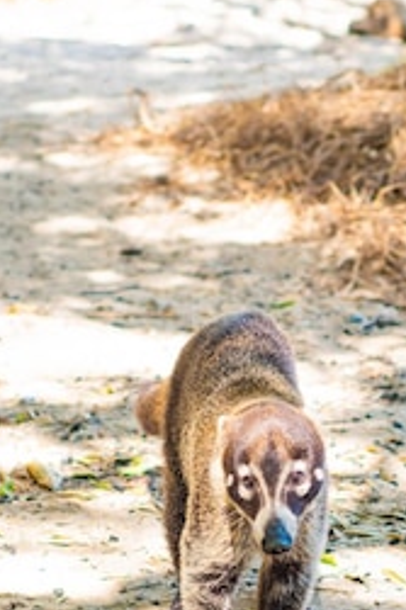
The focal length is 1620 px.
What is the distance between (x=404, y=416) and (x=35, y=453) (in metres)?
1.36

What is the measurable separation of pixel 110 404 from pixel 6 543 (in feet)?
4.18

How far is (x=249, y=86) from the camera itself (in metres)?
9.65

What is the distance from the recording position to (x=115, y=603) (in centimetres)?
421

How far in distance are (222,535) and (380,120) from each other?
4.64m

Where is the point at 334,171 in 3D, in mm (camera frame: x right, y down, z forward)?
(638, -649, 7896)

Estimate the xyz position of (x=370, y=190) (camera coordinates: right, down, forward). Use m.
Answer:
(0.79, -0.54, 7.68)

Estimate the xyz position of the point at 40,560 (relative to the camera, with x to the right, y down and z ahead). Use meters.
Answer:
(-0.45, 0.70, 4.45)

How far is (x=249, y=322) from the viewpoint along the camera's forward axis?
4386 mm

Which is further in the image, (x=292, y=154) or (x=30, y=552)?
(x=292, y=154)

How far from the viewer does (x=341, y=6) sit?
45.2ft

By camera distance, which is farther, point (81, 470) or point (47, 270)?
point (47, 270)

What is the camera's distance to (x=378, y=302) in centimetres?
689

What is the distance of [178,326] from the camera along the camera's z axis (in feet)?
21.5

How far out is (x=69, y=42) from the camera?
1121cm

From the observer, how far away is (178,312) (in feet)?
22.0

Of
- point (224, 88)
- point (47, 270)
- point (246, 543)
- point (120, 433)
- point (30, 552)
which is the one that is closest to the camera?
point (246, 543)

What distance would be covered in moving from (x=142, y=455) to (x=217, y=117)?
3661 mm

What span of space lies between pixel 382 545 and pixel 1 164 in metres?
4.24

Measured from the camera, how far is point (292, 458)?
11.6 feet

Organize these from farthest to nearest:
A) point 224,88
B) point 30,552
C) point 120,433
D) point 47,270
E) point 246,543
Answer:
point 224,88, point 47,270, point 120,433, point 30,552, point 246,543

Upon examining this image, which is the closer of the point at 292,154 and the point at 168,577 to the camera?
the point at 168,577

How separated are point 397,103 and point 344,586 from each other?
4255 mm
